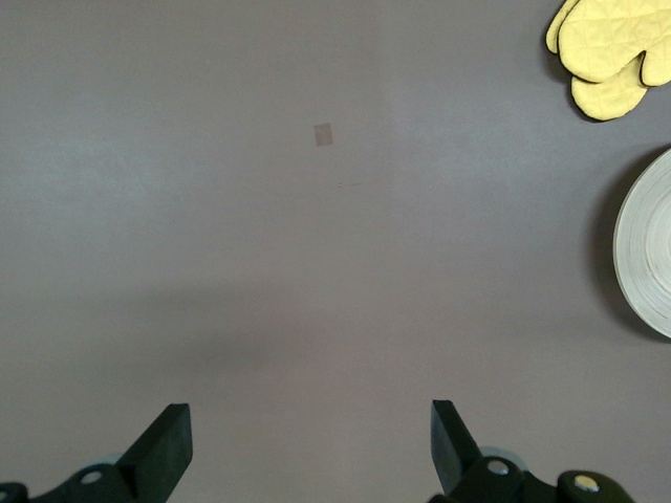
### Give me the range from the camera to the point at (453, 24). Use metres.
0.557

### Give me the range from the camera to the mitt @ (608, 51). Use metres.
0.526

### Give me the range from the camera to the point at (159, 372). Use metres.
0.625

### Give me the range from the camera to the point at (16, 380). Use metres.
0.631

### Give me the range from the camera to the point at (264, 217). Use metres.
0.593

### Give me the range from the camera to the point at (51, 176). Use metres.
0.592

